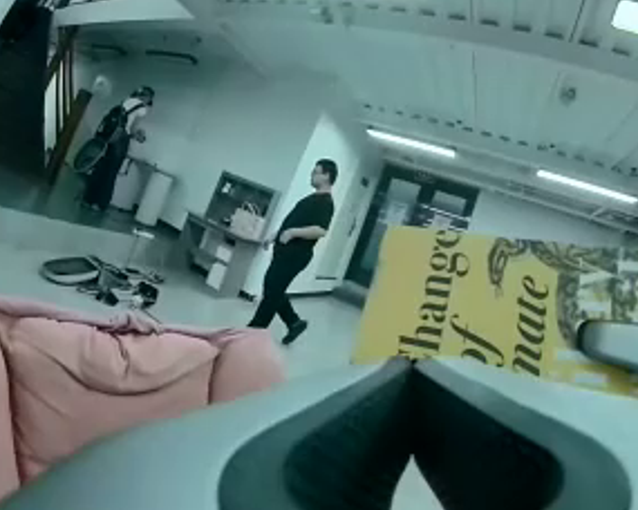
* **nearer item, the point at (202, 142) vs the point at (236, 256):** the point at (236, 256)
* **measured depth of the point at (601, 296):** 0.18 m
* **measured depth of the point at (182, 345):** 0.67 m
* **the point at (240, 54) depth (from camera):** 3.67 m
* **the point at (339, 253) observed depth:** 5.37 m
* **distance from the point at (240, 54) to the point at (209, 104):** 0.92 m
* **the point at (209, 104) depth:** 4.34 m
* **dist the point at (601, 296) to the point at (339, 253):** 5.19 m
